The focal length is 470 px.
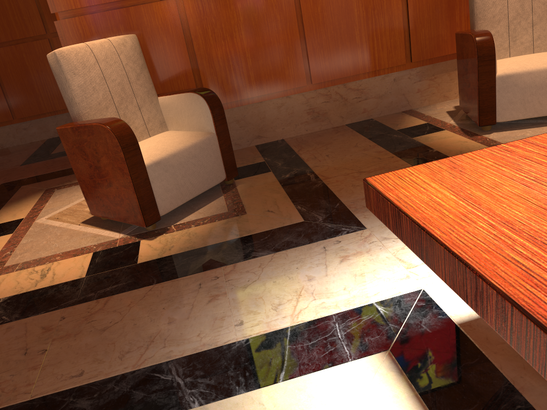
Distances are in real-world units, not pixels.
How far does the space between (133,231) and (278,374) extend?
1.41 meters

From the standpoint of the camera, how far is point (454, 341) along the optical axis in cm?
137

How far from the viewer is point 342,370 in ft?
4.40

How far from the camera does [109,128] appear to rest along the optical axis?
7.42ft

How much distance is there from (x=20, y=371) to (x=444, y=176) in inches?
58.7

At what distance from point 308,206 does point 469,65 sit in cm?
149

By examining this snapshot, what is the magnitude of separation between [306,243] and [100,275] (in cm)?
94

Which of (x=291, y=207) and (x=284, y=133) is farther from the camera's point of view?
(x=284, y=133)

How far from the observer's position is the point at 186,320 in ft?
5.56

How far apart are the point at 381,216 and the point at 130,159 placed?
151 centimetres

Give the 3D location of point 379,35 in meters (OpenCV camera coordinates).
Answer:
(0.78, -1.12, 3.50)

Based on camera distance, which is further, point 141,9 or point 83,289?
point 141,9

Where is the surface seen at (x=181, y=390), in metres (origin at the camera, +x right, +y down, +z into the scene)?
(-0.27, 0.60, 1.38)

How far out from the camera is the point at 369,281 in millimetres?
1716

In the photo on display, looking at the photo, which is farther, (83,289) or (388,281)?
(83,289)

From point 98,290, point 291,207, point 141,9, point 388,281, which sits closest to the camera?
point 388,281

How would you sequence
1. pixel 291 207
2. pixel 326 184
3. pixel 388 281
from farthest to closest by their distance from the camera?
pixel 326 184, pixel 291 207, pixel 388 281

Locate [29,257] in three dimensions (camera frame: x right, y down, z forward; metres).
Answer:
(-1.26, 0.37, 2.45)

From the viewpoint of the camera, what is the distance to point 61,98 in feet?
17.2

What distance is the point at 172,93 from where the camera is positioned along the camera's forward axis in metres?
2.88

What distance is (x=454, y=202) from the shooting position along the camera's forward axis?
1.01 m

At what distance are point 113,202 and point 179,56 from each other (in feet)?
4.12

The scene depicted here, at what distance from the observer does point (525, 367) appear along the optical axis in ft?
4.06
